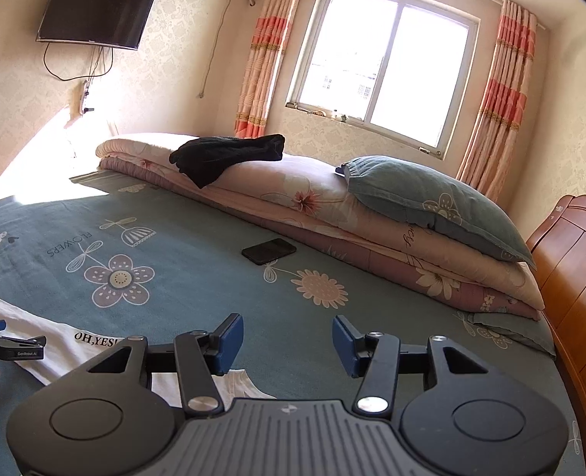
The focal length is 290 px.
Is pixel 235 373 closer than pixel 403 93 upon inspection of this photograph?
Yes

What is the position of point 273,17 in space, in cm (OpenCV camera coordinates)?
(-16.0, -194.7, 197.0)

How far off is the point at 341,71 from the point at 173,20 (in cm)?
146.5

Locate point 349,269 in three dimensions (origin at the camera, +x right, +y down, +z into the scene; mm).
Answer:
(170, 94, 857)

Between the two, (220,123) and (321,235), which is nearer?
(321,235)

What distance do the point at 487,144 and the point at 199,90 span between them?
2.401 m

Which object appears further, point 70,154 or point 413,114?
point 413,114

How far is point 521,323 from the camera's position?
28.19 inches

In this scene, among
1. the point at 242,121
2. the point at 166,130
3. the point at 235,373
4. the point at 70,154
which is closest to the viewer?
the point at 235,373

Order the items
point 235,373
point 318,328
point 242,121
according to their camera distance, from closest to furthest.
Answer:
point 235,373 → point 318,328 → point 242,121

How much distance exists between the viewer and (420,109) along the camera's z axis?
2089 mm

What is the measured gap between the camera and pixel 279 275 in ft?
2.356

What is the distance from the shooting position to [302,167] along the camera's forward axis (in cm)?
101.0

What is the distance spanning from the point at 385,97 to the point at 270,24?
3.901 feet

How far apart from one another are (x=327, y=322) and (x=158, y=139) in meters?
0.951

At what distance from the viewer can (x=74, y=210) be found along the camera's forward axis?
71.2 cm

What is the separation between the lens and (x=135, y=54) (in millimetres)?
1431

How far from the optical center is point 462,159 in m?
1.986

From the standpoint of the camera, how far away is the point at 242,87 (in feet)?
7.543

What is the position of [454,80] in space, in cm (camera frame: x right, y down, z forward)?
(135.6, -134.6, 187.6)

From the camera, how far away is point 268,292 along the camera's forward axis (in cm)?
64.7

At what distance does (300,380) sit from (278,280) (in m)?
0.293

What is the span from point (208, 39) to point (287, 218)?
6.841 feet
